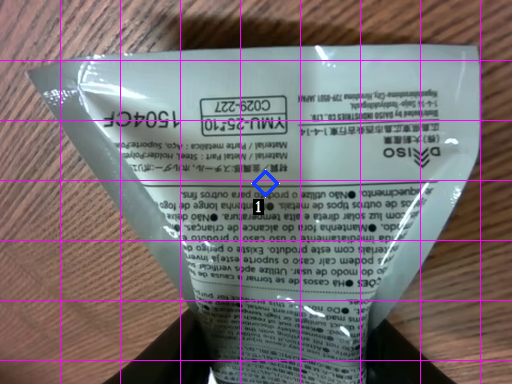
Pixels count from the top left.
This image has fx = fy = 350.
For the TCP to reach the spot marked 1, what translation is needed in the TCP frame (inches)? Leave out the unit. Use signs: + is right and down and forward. [-0.1, -1.8, -0.4]
